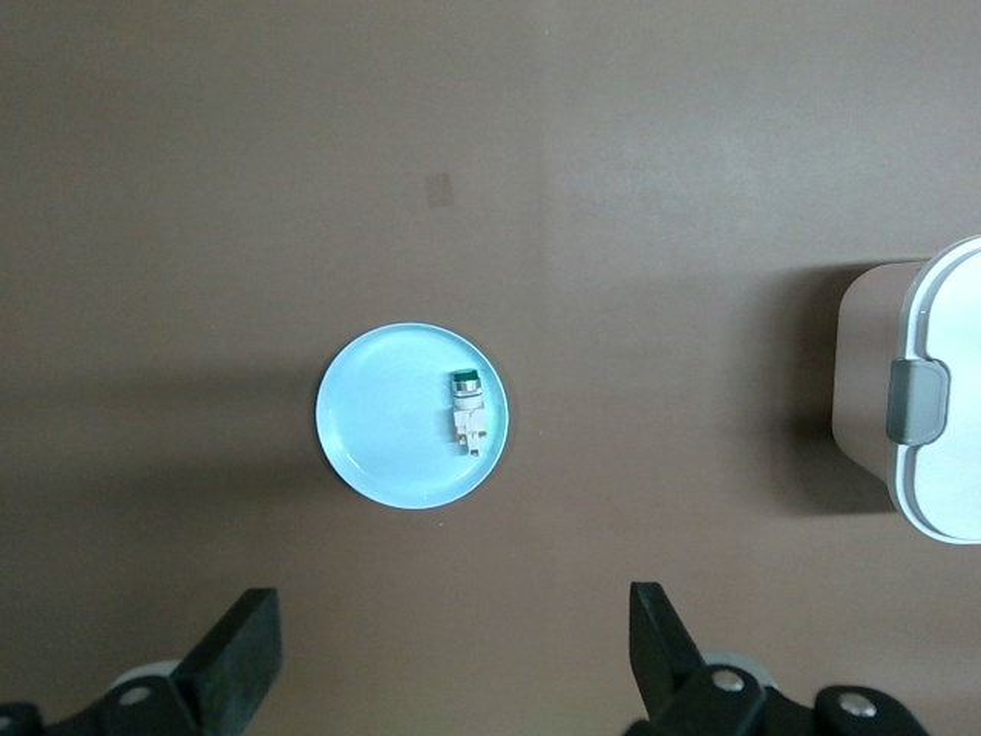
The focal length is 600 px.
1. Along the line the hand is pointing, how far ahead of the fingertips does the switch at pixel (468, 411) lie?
39.0cm
